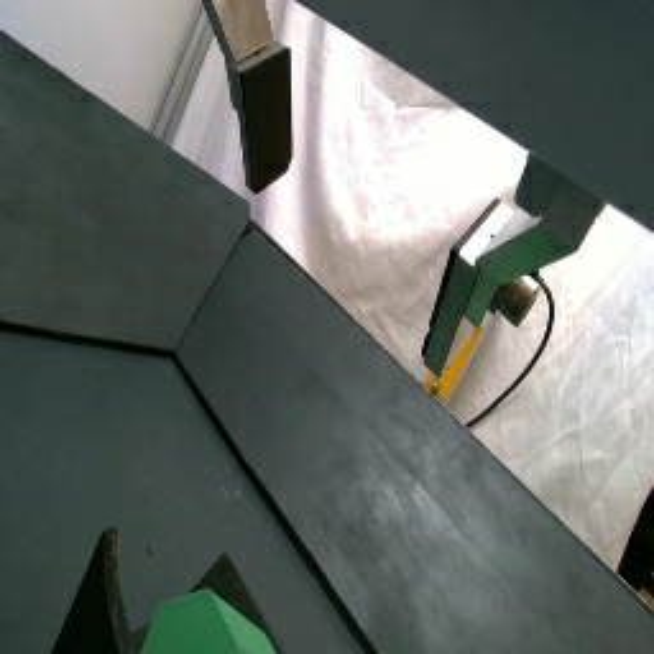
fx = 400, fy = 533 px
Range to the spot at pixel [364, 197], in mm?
Approximately 656mm
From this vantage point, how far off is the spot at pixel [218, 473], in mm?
Approximately 394mm
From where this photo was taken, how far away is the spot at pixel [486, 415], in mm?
Approximately 527mm
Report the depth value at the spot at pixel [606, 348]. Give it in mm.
Approximately 424mm
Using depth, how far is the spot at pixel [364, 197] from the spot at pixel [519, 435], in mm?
Approximately 356mm
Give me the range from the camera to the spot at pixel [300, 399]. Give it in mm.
Approximately 460mm
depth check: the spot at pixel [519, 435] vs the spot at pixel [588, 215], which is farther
The spot at pixel [519, 435]
